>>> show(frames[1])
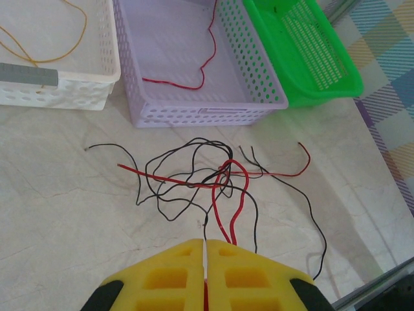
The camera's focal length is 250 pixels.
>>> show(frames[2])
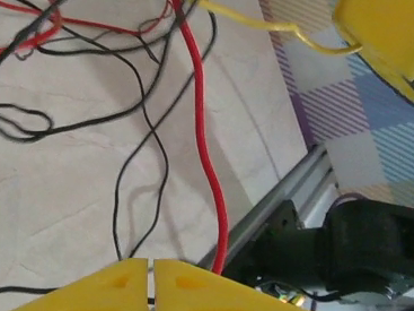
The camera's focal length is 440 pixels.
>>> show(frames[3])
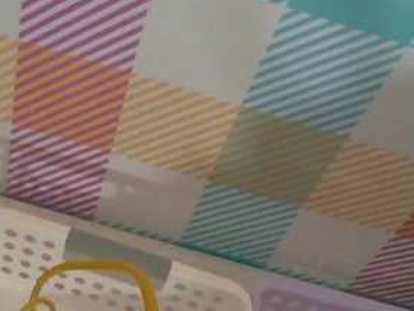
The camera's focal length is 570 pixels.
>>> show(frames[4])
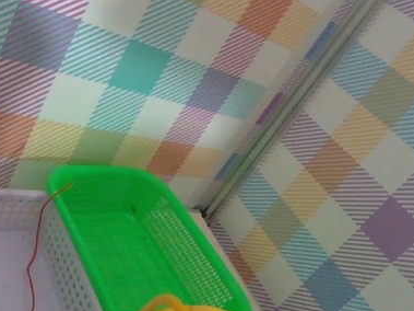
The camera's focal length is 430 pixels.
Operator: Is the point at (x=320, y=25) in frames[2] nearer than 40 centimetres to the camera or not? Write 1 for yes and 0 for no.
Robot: 0
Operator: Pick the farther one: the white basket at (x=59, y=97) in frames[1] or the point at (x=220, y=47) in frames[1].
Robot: point at (x=220, y=47) in frames[1]
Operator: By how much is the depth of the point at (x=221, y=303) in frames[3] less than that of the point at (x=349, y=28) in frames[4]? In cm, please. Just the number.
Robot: 44.4
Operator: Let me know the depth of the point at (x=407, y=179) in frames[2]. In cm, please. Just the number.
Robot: 73.3
